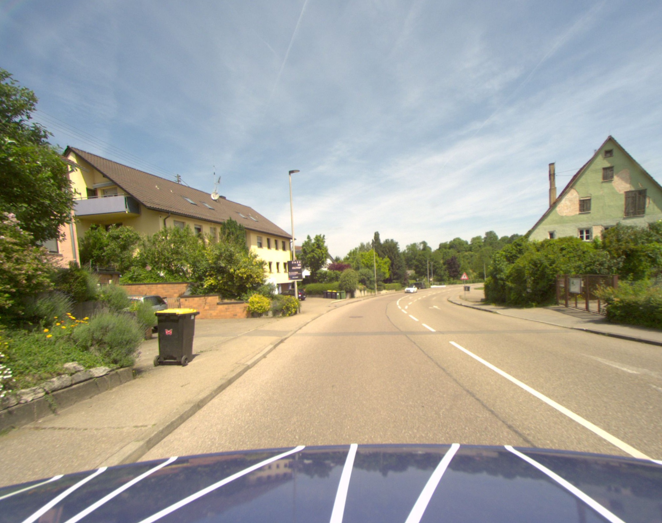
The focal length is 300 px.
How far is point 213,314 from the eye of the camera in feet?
54.2

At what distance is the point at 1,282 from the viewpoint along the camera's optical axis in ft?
14.8

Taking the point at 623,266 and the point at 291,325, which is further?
the point at 623,266

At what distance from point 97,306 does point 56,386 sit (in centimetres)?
484

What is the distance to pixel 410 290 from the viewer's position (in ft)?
196

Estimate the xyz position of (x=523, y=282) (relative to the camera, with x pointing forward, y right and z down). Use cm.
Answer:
(1880, 1272, 140)

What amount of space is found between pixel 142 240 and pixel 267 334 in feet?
47.3

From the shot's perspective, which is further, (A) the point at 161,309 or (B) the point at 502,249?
(B) the point at 502,249

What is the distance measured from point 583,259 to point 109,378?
20.9 meters

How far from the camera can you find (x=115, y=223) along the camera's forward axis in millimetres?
24318

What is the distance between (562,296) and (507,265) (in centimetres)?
1043

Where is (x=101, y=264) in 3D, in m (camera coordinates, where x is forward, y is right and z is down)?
(19.53, -13.79, 0.32)

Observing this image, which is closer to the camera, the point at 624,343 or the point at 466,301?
the point at 624,343

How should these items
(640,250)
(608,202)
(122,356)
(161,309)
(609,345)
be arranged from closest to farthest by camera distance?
(122,356), (609,345), (161,309), (640,250), (608,202)

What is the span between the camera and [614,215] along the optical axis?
73.7 ft

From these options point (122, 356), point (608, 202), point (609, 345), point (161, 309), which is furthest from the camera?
point (608, 202)

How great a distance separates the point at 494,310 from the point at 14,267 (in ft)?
65.5

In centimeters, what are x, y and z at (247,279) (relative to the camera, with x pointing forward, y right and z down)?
(1703, -450, 108)

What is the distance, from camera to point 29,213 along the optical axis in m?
6.25

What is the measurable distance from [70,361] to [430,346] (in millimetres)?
7419

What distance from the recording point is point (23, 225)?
6.45 m

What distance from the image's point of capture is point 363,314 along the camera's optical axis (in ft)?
61.9

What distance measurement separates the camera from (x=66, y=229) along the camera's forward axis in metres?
7.21
